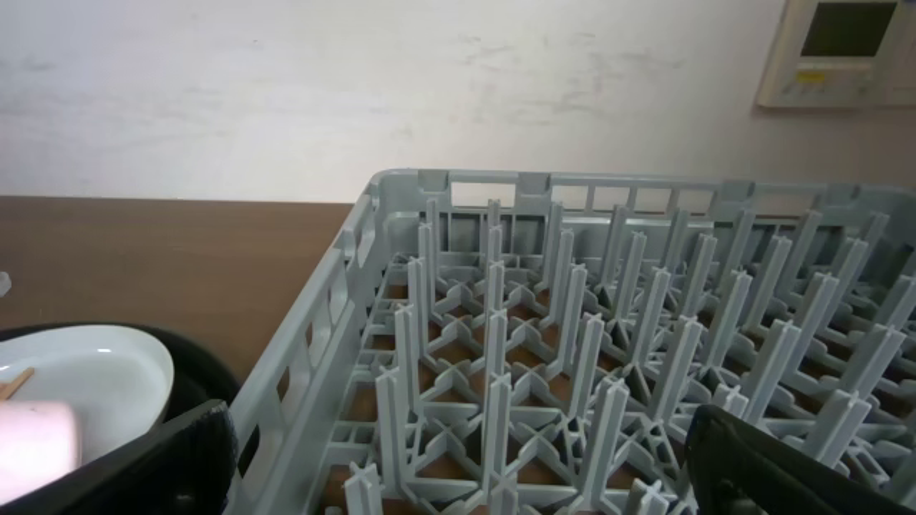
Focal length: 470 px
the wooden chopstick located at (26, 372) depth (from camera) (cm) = 34
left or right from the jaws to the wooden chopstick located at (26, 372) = left
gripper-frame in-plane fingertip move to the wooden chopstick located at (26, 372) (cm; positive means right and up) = -31, -15
